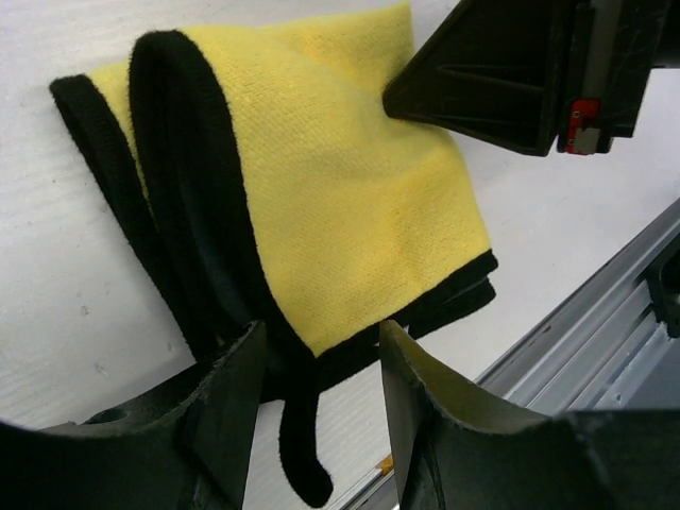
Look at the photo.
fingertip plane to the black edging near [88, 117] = 1.6 inches.
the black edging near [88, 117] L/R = Left.
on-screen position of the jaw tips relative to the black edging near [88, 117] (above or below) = Below.
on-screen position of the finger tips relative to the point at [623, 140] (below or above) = Below.
